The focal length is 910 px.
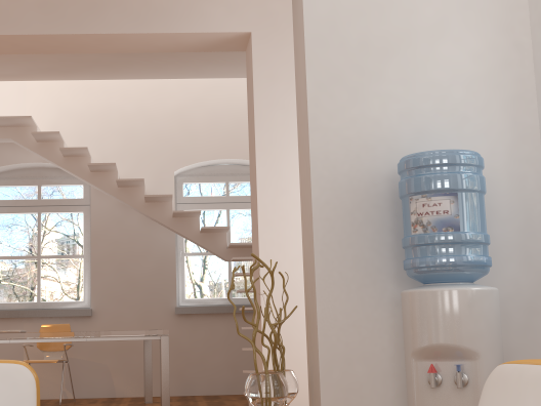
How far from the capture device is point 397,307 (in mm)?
4309

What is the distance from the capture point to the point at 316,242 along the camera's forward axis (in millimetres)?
4307

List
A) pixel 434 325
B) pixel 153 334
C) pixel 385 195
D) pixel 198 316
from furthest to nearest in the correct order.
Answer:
pixel 198 316 > pixel 153 334 > pixel 385 195 > pixel 434 325

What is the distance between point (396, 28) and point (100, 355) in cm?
688

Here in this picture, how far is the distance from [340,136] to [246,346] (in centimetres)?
649

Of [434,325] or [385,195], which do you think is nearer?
[434,325]

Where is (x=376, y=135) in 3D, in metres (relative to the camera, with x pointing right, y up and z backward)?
(0.51, 0.32, -4.41)

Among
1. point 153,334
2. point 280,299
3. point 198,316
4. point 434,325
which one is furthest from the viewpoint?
point 198,316

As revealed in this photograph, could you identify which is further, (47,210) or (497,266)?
(47,210)

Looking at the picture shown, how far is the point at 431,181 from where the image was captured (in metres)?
3.97

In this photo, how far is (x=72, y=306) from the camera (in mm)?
10698

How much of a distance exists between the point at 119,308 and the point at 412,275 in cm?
688

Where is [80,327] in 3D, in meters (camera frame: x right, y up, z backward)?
(-2.18, -1.43, -10.36)

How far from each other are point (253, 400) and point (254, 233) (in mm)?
2933

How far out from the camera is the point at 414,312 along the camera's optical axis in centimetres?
396

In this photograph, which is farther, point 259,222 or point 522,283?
point 259,222

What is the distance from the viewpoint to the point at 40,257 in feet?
35.2

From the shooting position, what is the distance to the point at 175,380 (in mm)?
10404

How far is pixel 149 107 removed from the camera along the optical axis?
35.4 ft

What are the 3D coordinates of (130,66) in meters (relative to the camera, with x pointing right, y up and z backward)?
(-1.42, 1.39, -9.09)

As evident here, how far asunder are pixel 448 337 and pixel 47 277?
9.40m

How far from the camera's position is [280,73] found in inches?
273

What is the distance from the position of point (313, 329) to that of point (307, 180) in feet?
2.33
